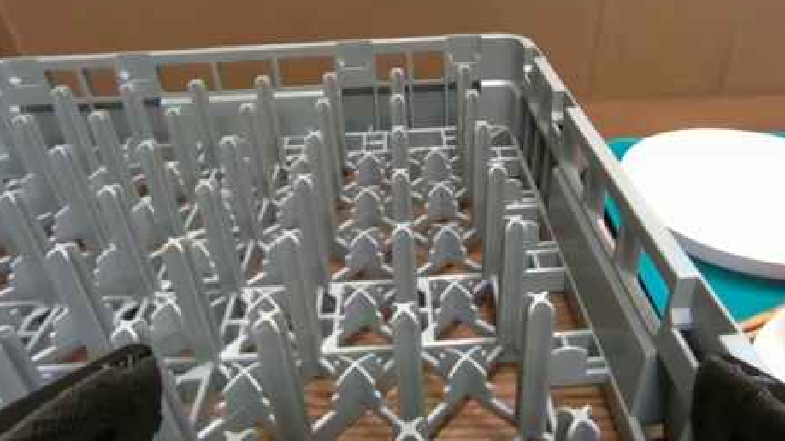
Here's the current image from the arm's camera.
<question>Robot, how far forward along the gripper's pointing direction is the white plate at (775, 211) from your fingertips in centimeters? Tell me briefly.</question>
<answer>About 27.5 centimeters, forward only.</answer>
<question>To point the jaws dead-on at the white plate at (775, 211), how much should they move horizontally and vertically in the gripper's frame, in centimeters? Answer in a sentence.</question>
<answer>Shift 24.9 centimeters to the right and 12.2 centimeters down.</answer>
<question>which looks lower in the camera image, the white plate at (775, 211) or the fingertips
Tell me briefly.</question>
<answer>The fingertips are lower in the camera image.</answer>
